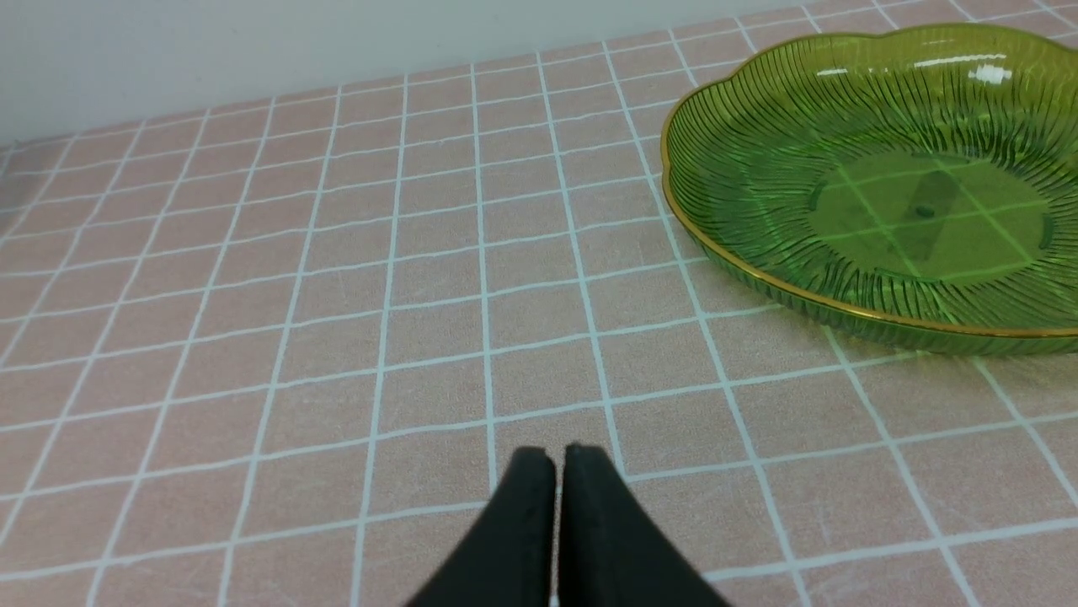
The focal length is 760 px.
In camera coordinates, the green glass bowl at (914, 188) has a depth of 37.2 cm.
